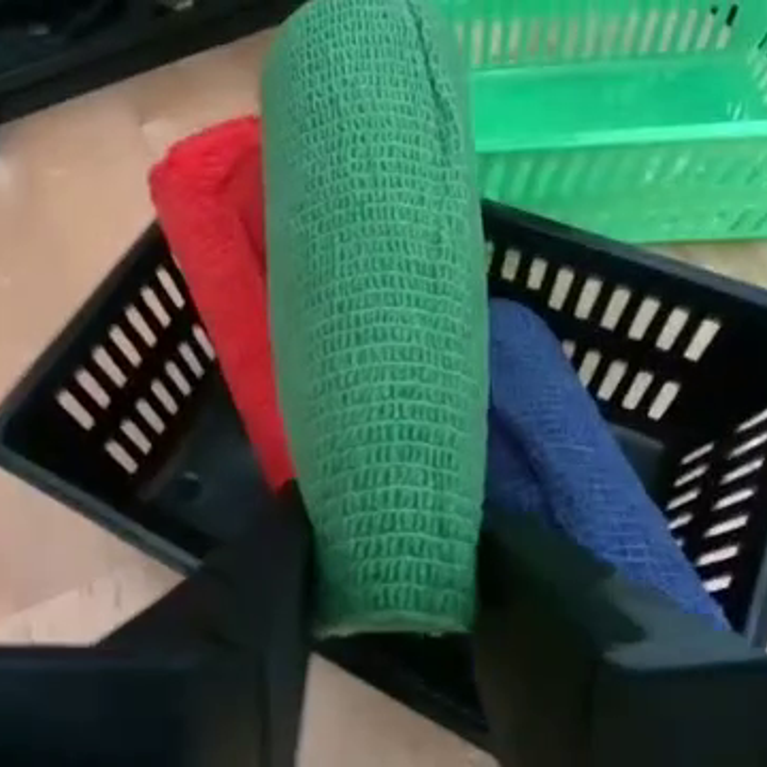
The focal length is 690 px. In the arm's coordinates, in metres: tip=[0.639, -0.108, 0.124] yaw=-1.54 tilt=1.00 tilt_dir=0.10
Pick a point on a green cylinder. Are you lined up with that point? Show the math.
Green cylinder: pixel (373, 320)
Going straight down, the gripper lands at: (374, 510)
Gap right in the picture ≈ 0.002 m
Gap up in the picture ≈ 0.010 m
Picture right, in the arm's axes = (cos(yaw), sin(yaw)) = (cos(-1.54), sin(-1.54)) = (0.031, -1.000)
Picture up, in the arm's axes = (-sin(yaw), cos(yaw)) = (1.000, 0.031)
Move = gap right · picture right + gap up · picture up = 0.002 · (0.031, -1.000) + 0.010 · (1.000, 0.031) = (0.010, -0.002) m
Target = tip + move = (0.639, -0.108) + (0.010, -0.002) = (0.649, -0.110) m
Distance to move = √(0.010² + (-0.002)²) = 0.010 m
Lined up (within 0.02 m)? 0.010 < 0.02, so yes
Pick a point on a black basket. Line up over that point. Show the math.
Black basket: pixel (84, 405)
Going straight down, the gripper lands at: (374, 510)
Gap right in the picture ≈ -0.072 m
Gap up in the picture ≈ 0.053 m
Picture right, in the arm's axes = (cos(yaw), sin(yaw)) = (cos(-1.54), sin(-1.54)) = (0.031, -1.000)
Picture up, in the arm's axes = (-sin(yaw), cos(yaw)) = (1.000, 0.031)
Move = gap right · picture right + gap up · picture up = -0.072 · (0.031, -1.000) + 0.053 · (1.000, 0.031) = (0.051, 0.074) m
Target = tip + move = (0.639, -0.108) + (0.051, 0.074) = (0.690, -0.034) m
Distance to move = √(0.051² + 0.074²) = 0.090 m
Already lined up (within 0.02 m)? 0.090 ≥ 0.02, so no
